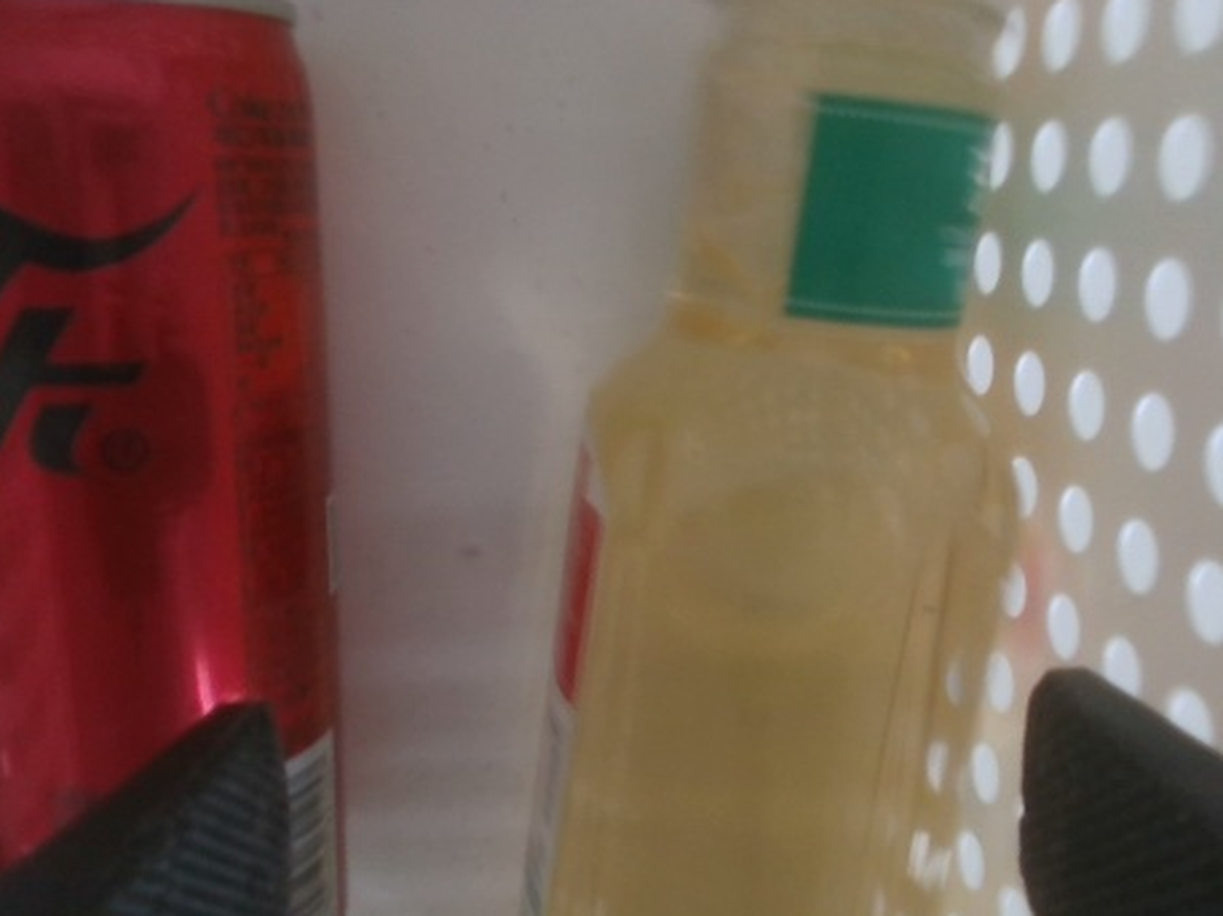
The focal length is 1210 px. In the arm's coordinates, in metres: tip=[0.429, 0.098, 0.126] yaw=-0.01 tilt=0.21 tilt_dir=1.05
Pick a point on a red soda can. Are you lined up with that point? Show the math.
Red soda can: at (89, 419)
Where the gripper would land: (627, 665)
Error right in the image ≈ -0.063 m
Error up in the image ≈ 0.034 m
Image right, in the arm's axes = (cos(yaw), sin(yaw)) = (cos(-0.01), sin(-0.01)) = (1.000, -0.010)
Image up, in the arm's axes = (-sin(yaw), cos(yaw)) = (0.010, 1.000)
Move = error right × image right + error up × image up = -0.063 × (1.000, -0.010) + 0.034 × (0.010, 1.000) = (-0.063, 0.035) m
New position = tip + move = (0.429, 0.098) + (-0.063, 0.035) = (0.366, 0.133) m
Length of the move = √((-0.063)² + 0.035²) = 0.072 m
Lined up (within 0.02 m)? 0.072 ≥ 0.02, so no
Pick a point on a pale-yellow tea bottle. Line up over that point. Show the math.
Pale-yellow tea bottle: at (769, 606)
Where the gripper would land: (627, 665)
Error right in the image ≈ 0.018 m
Error up in the image ≈ 0.007 m
Image right, in the arm's axes = (cos(yaw), sin(yaw)) = (cos(-0.01), sin(-0.01)) = (1.000, -0.010)
Image up, in the arm's axes = (-sin(yaw), cos(yaw)) = (0.010, 1.000)
Move = error right × image right + error up × image up = 0.018 × (1.000, -0.010) + 0.007 × (0.010, 1.000) = (0.018, 0.007) m
New position = tip + move = (0.429, 0.098) + (0.018, 0.007) = (0.447, 0.105) m
Length of the move = √(0.018² + 0.007²) = 0.019 m
Lined up to begin with (within 0.02 m)? 0.019 < 0.02, so yes
